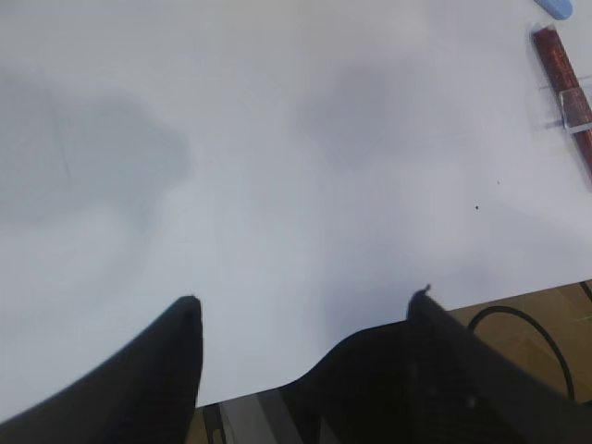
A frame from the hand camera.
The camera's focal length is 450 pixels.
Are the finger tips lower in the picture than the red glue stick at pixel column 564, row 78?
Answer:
yes
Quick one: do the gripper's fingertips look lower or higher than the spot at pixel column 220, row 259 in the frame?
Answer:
lower
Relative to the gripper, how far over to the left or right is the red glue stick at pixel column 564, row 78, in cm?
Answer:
right 18.4 centimetres
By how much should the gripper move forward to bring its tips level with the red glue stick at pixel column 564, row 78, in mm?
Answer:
~232 millimetres
